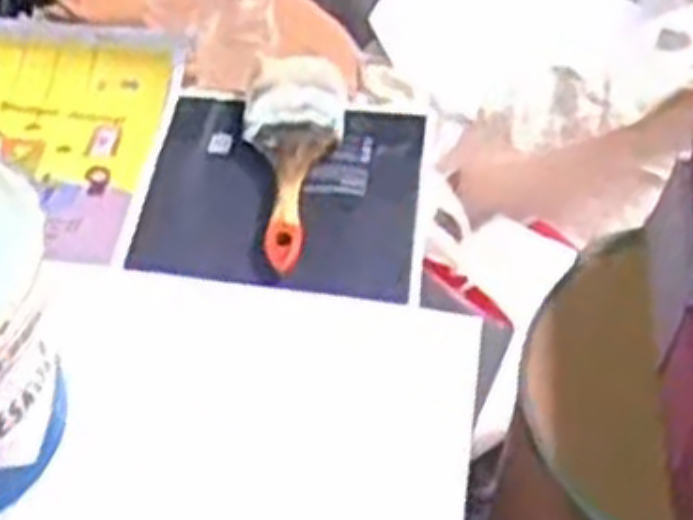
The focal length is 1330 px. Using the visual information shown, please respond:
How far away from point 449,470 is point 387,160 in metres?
0.23

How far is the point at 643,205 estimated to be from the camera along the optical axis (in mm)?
1669

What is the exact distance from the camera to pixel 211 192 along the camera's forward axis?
98.7 cm

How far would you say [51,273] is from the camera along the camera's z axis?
920mm

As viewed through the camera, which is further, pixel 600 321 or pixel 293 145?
pixel 600 321

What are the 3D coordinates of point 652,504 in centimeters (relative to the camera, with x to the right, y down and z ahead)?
(27.2, 21.8, 121.3)

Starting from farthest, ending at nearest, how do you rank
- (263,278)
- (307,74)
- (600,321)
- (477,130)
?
(477,130) → (600,321) → (307,74) → (263,278)

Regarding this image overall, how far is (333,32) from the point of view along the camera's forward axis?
1.50 meters

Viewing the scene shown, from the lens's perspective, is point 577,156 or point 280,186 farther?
point 577,156

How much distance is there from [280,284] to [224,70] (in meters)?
0.50

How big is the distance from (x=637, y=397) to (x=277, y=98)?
1.537ft

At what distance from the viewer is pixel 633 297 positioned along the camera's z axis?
126.4 centimetres

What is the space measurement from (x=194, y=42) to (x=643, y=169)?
1.957ft

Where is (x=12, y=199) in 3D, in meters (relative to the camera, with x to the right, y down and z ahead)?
(-0.189, -0.034, 0.737)

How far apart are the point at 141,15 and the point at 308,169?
506mm

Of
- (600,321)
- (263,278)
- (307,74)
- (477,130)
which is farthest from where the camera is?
(477,130)

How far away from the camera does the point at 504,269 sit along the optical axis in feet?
4.80

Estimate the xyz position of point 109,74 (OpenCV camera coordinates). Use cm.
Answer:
(-18.9, -14.9, 105.0)

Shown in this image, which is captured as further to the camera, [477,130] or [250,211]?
[477,130]

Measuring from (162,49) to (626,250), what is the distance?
1.620 ft

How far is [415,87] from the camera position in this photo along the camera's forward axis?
1.56m

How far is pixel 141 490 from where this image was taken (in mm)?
978

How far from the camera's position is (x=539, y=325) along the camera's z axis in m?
1.24
